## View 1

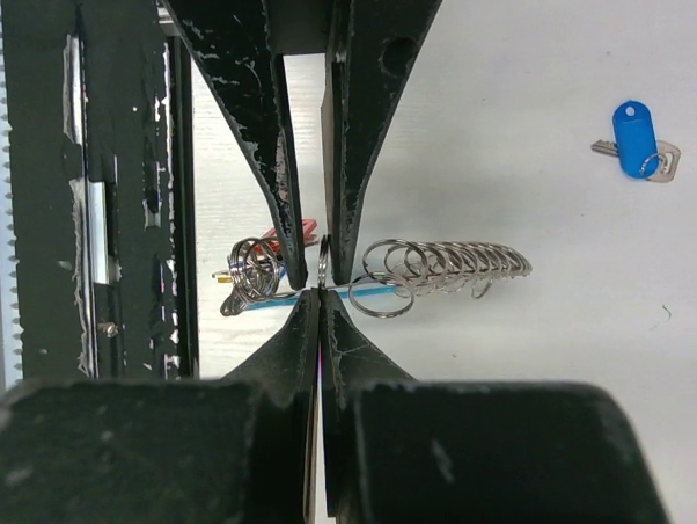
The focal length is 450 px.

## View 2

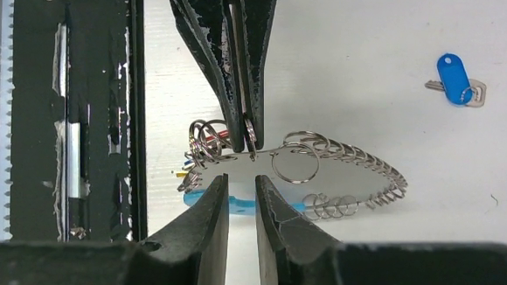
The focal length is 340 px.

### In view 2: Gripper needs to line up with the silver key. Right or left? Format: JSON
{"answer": "right"}

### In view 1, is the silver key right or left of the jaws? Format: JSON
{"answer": "right"}

